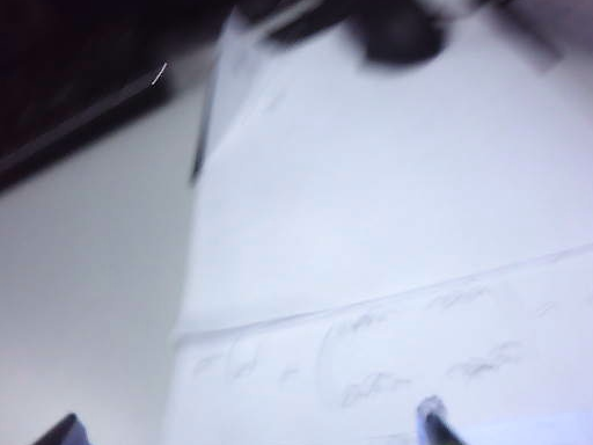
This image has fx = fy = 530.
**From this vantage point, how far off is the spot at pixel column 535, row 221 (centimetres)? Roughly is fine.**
24

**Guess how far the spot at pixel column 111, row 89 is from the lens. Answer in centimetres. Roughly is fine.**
45

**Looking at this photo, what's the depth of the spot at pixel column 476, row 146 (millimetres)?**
289

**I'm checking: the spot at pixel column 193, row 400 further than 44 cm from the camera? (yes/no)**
no

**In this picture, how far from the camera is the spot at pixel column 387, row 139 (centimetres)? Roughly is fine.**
32

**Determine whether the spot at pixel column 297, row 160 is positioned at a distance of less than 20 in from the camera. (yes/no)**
yes

